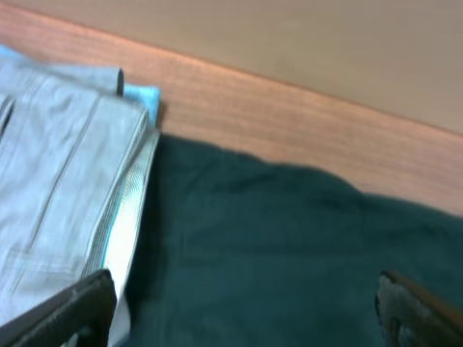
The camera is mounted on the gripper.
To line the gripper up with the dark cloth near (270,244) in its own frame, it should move 0.025 meters right and 0.150 meters down.
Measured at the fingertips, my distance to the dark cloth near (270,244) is 0.257 meters.
